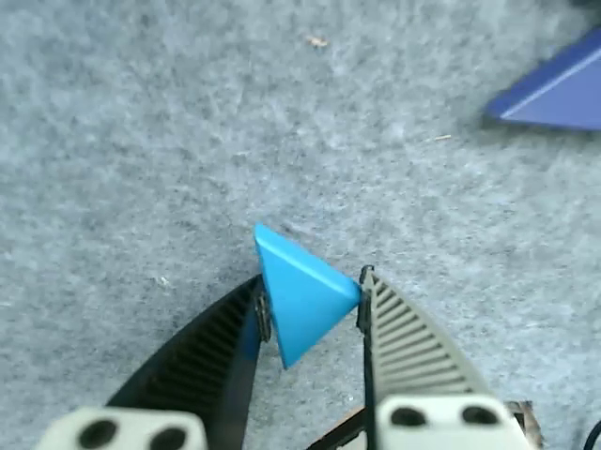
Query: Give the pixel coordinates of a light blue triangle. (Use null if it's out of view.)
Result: <298, 286>
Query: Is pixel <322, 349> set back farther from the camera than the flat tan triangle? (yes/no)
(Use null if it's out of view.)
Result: null
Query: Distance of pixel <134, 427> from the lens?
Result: 71 mm
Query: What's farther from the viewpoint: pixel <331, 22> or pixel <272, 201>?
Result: pixel <272, 201>
